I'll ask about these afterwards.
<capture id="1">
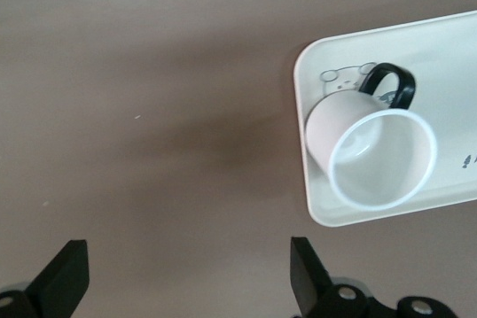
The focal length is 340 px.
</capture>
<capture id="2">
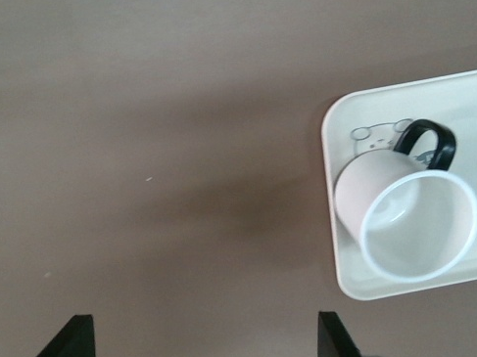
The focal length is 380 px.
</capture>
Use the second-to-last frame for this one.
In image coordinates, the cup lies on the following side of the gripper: right.
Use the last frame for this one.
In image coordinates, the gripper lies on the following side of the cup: left.
